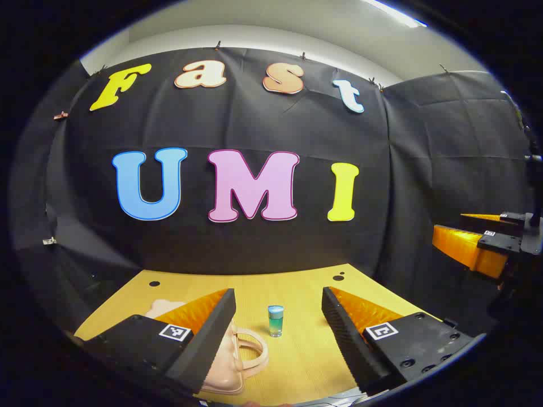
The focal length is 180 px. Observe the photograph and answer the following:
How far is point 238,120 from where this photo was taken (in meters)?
0.668

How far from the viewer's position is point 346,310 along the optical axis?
92 mm

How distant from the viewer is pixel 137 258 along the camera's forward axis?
705mm

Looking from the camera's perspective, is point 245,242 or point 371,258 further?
point 371,258

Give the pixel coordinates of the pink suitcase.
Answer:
(233,362)

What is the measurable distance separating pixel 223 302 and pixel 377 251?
3.303ft

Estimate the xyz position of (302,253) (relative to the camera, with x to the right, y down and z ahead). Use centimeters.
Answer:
(13.9, 26.0, 80.4)

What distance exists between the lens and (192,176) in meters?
0.660

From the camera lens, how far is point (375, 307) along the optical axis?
0.087 m

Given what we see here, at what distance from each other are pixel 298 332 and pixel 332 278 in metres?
0.392

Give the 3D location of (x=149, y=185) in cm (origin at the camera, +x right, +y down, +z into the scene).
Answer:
(-49.5, -8.7, 61.9)

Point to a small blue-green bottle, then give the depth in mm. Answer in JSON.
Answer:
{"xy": [275, 320], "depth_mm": 360}

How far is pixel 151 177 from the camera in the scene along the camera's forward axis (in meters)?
0.618

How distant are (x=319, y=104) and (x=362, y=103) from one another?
30.2 cm

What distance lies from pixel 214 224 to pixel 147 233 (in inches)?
13.27

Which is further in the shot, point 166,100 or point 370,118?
point 370,118

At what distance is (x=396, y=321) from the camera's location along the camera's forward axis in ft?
0.186

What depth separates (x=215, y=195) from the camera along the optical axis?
0.685 meters

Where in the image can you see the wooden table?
(306, 350)
